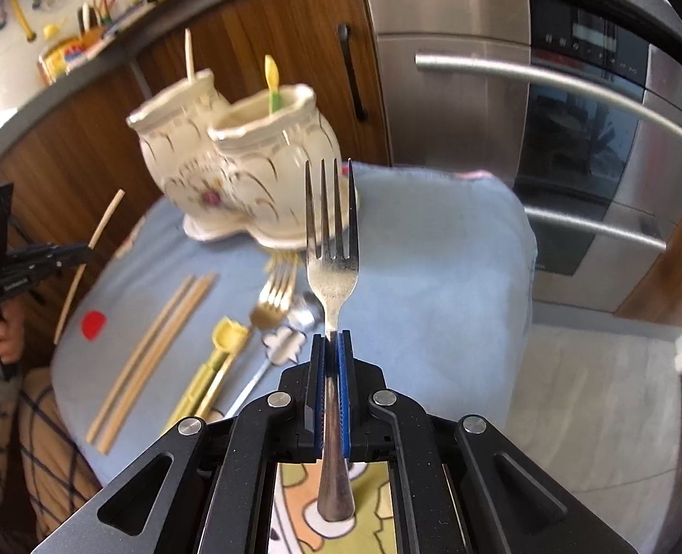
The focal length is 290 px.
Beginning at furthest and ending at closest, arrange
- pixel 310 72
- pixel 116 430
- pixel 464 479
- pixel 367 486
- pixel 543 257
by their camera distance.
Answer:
pixel 543 257 → pixel 310 72 → pixel 116 430 → pixel 367 486 → pixel 464 479

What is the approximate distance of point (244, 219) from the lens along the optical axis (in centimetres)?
24.6

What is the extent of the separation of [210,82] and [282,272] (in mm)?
169

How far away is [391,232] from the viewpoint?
232 mm

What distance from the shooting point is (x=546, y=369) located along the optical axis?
574 mm

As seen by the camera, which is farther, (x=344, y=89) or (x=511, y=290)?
(x=344, y=89)

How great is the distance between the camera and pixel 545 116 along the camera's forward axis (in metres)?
0.27

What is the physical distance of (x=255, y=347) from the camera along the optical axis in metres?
0.19

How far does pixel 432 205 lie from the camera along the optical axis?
24.0 centimetres

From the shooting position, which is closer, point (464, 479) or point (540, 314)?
point (464, 479)

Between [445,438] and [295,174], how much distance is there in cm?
16.4

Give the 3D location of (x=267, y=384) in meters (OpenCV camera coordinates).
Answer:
(-0.047, 0.070, 0.175)

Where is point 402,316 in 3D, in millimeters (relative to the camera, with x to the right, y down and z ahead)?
(40, 26, 187)

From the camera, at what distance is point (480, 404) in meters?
0.14

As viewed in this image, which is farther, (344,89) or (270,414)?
(344,89)

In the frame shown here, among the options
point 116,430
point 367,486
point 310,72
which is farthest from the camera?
point 310,72

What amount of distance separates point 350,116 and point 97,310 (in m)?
0.43

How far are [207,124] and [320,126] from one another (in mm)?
86

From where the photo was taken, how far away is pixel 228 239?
267mm

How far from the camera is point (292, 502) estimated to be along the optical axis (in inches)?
4.97

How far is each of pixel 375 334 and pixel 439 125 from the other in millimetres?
325

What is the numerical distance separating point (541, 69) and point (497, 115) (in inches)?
4.12

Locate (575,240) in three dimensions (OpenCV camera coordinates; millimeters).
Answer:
(422, -63, 390)
